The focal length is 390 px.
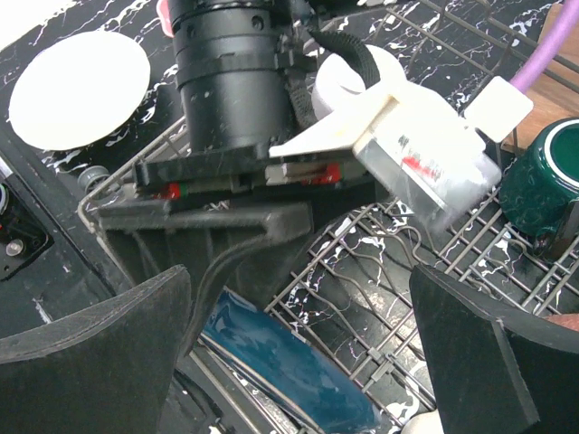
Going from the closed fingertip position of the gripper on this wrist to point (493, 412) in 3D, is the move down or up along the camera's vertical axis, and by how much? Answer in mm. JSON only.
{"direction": "down", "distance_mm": 22}

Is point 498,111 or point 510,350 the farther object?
point 498,111

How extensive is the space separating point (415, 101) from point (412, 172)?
2.3 cm

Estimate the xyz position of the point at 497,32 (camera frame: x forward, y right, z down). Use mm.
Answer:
(486, 265, -236)

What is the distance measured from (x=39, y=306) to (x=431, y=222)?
0.447m

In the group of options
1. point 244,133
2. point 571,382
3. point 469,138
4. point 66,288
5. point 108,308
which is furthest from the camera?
point 66,288

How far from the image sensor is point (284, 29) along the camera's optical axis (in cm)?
17.7

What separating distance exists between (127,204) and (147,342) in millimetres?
83

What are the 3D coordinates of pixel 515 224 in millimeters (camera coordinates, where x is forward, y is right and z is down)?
(377, 224, 8)

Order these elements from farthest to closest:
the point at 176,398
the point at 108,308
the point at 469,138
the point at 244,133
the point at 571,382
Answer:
the point at 176,398 > the point at 244,133 > the point at 469,138 > the point at 108,308 > the point at 571,382

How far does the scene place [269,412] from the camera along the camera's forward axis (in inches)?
14.09

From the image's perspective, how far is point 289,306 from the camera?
0.391m

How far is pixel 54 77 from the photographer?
0.532 meters

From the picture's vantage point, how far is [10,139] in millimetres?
536

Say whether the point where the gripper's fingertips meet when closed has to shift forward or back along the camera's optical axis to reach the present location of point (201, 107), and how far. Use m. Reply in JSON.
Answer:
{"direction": "forward", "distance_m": 0.025}

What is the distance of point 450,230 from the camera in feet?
1.290

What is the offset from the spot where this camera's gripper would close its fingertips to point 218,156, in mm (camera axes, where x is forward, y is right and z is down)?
(11, -33, -45)

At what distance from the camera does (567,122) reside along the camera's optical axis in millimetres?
322

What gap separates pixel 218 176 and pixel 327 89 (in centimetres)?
27.9

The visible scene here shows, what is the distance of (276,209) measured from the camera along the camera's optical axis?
0.453 feet

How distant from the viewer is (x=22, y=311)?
1.413ft

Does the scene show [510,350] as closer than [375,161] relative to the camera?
Yes

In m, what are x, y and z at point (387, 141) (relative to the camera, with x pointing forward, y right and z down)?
(0.133, 0.034, -0.026)

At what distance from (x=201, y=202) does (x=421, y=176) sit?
0.309ft

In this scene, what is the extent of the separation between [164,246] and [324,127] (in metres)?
0.089

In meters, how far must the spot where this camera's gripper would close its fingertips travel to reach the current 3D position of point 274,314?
0.253

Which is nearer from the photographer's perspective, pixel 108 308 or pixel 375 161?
pixel 108 308
